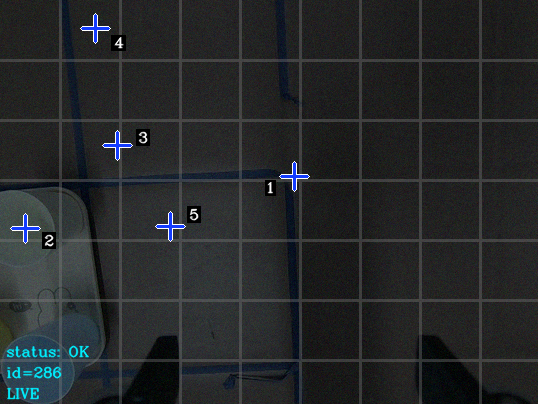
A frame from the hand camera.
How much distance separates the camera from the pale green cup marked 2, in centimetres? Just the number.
46.1
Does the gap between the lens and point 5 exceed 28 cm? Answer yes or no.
Yes
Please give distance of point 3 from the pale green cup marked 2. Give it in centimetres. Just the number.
15.0
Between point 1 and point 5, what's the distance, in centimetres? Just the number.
15.8
